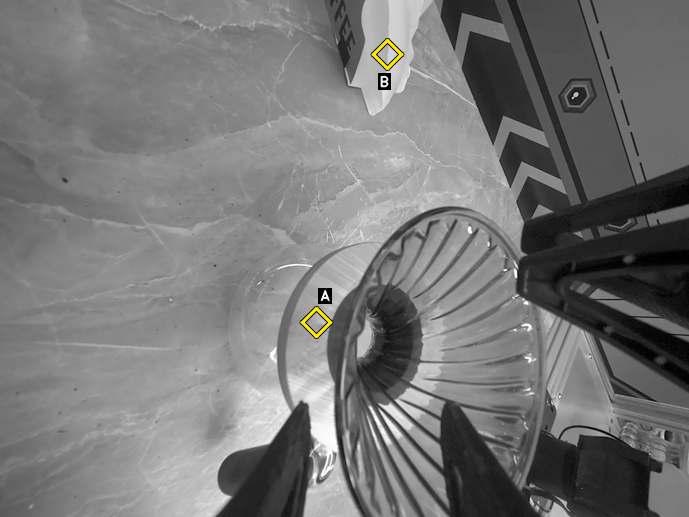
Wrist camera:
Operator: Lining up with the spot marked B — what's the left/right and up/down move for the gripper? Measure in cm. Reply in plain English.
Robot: Move 1.2 centimetres to the right and 12.1 centimetres up.
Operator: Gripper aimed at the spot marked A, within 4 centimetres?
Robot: yes
